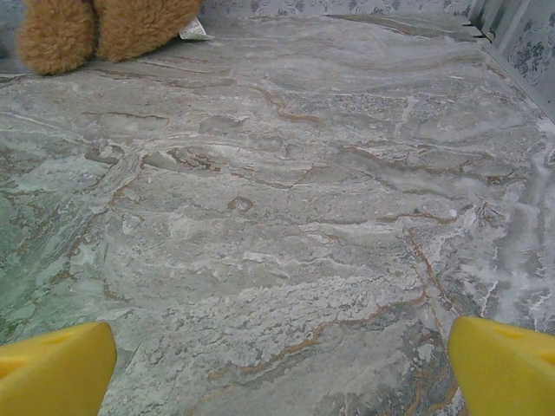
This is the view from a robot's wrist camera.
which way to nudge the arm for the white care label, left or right left
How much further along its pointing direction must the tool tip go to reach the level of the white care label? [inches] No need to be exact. 11
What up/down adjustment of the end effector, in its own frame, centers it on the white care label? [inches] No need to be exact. 3 up
